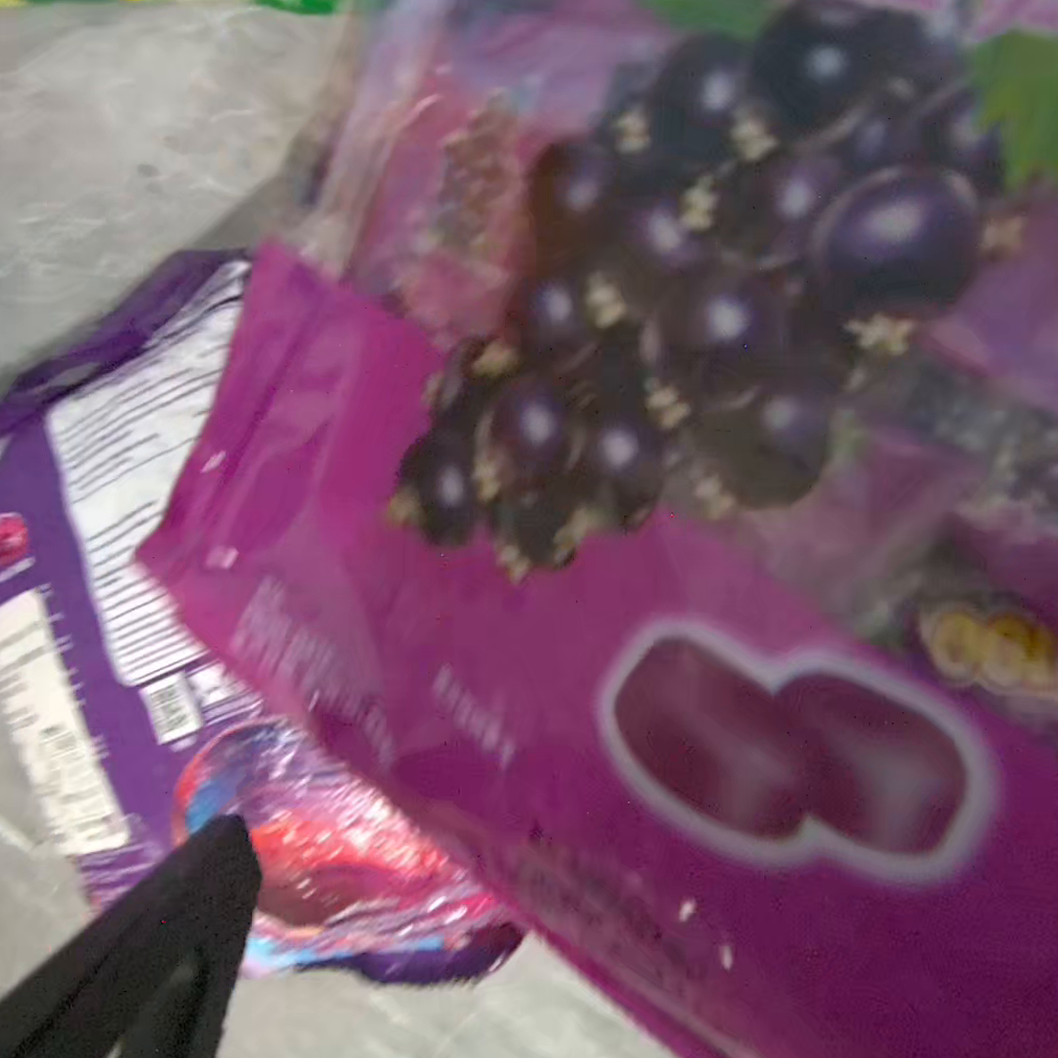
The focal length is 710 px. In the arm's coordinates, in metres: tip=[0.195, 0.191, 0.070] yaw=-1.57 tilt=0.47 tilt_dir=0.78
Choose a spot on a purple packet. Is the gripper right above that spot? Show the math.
Purple packet: pixel (150, 741)
Spot straight below the gripper: (680, 668)
Gap right in the picture: about -0.110 m
Gap up in the picture: about -0.017 m
Picture right, in the arm's axes = (cos(yaw), sin(yaw)) = (cos(-1.57), sin(-1.57)) = (0.001, -1.000)
Picture up, in the arm's axes = (-sin(yaw), cos(yaw)) = (1.000, 0.001)
Move = gap right * picture right + gap up * picture up = -0.110 * (0.001, -1.000) + (-0.017) * (1.000, 0.001) = (-0.017, 0.110) m
New position = tip + move = (0.195, 0.191) + (-0.017, 0.110) = (0.178, 0.301) m
Distance to move = sqrt((-0.017)^2 + 0.110^2) = 0.111 m
Lined up (within 0.02 m)? 0.111 >= 0.02, so no
